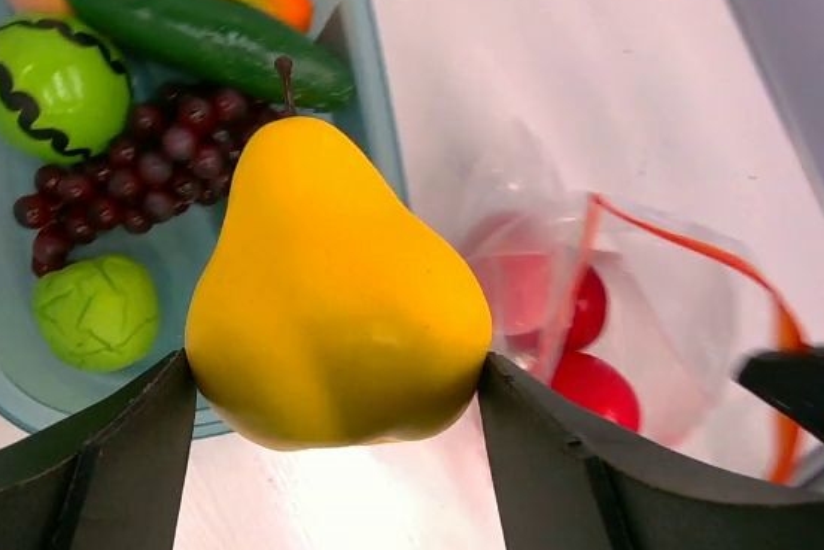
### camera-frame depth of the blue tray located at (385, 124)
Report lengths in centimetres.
Depth: 35.8 cm.

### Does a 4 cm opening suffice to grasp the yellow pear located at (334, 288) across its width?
Nope

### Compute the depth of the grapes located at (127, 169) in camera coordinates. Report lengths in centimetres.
34.1 cm, roughly.

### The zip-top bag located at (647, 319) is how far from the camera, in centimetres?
Roughly 49.0 cm from the viewpoint.

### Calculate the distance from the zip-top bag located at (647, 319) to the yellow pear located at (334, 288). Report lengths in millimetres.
Just about 446 mm.

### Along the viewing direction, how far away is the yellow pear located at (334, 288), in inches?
Maybe 4.9 in.

